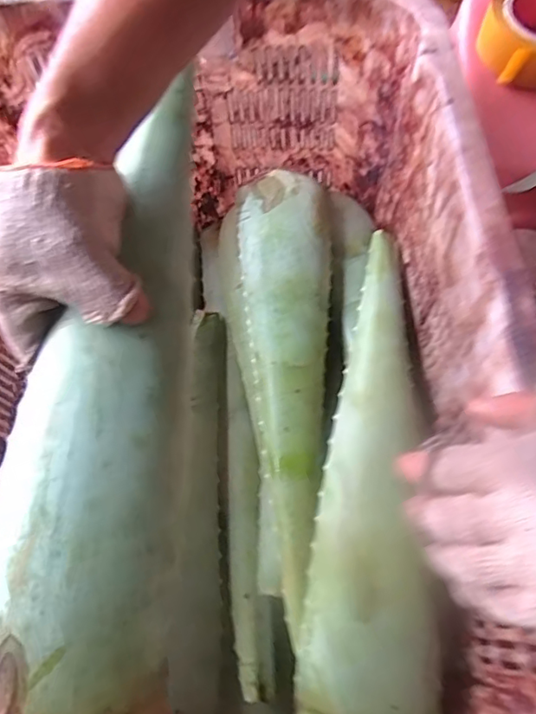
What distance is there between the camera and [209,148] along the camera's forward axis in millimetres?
625

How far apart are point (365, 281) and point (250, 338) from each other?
0.438 ft

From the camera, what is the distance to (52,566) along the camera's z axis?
0.861 ft

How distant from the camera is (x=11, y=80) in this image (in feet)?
1.753

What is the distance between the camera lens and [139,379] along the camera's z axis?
0.961ft

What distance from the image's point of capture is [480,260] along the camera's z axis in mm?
344

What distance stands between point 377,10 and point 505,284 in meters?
0.310

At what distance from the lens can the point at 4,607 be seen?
0.263m

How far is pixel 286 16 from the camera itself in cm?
47.7

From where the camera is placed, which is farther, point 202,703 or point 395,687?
point 202,703

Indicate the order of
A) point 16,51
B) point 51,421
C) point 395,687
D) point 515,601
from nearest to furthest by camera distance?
point 515,601, point 51,421, point 395,687, point 16,51

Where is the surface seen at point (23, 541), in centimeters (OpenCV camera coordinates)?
(-11.3, 8.5, 26.6)

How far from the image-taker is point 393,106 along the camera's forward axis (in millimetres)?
527

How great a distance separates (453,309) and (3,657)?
35.1cm

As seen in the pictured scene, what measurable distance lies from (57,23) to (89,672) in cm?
51.8

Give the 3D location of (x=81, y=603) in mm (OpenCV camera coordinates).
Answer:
(-85, 112, 262)

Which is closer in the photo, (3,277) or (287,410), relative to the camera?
(3,277)

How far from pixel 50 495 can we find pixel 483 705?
0.316 meters

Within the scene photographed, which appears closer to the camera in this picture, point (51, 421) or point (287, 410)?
point (51, 421)

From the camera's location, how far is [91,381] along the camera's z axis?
28.7 centimetres

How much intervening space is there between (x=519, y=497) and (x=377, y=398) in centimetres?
21.8

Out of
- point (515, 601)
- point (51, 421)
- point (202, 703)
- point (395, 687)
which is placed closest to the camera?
point (515, 601)

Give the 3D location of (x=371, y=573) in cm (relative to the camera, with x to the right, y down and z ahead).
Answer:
(7.7, 15.8, 40.7)
